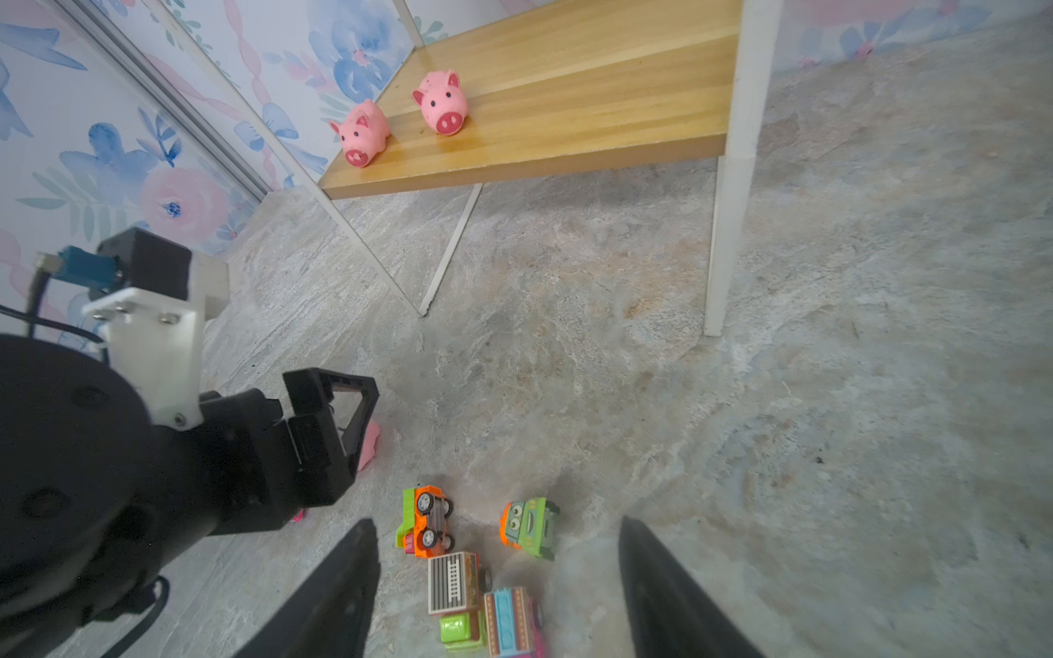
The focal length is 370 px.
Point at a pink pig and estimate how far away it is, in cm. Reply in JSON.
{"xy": [440, 99], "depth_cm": 23.8}
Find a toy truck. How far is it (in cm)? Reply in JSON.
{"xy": [422, 538], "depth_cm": 25.7}
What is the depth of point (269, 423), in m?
0.182
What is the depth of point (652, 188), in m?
0.382
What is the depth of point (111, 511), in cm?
9.2
